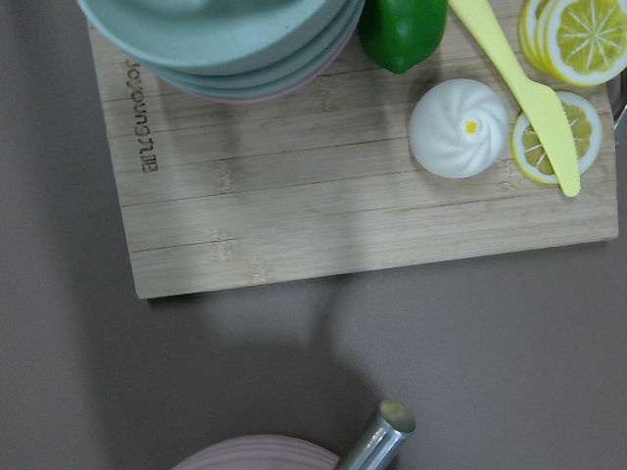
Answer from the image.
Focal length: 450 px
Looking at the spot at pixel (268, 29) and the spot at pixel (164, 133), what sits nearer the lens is the spot at pixel (268, 29).
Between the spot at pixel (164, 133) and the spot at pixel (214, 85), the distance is 10.2 cm.
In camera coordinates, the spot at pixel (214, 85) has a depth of 20.7 cm.
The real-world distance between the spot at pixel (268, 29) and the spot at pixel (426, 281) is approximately 19.7 cm.
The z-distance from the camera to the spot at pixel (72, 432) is 33.6 cm.
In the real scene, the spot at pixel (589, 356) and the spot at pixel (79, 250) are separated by 37.6 cm, point to point.
